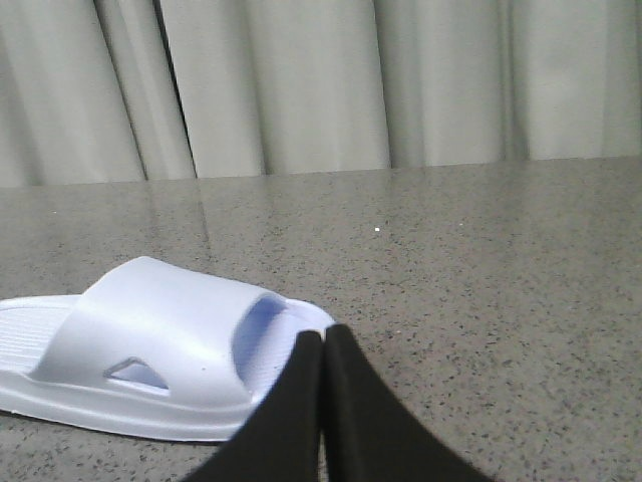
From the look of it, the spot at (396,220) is 457 mm from the camera.
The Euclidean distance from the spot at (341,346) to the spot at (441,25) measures 546 mm.
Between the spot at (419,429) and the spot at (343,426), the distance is 11 mm.
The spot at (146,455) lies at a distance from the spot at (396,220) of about 298 mm.
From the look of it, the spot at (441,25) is 565 mm from the camera.
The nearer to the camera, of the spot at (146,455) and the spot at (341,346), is the spot at (341,346).
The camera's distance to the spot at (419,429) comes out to 73 mm.
